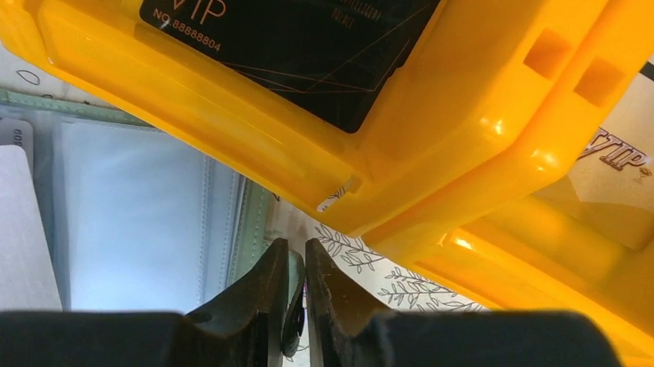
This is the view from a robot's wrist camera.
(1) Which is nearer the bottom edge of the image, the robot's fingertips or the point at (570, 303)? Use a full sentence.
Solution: The point at (570, 303) is closer to the bottom edge than the robot's fingertips.
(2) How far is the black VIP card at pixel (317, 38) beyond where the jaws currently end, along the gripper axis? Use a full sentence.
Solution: The black VIP card at pixel (317, 38) lies ahead of the gripper tips, along the gripper axis, by 0.045 meters.
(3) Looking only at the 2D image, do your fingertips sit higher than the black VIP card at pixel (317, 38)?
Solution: No.
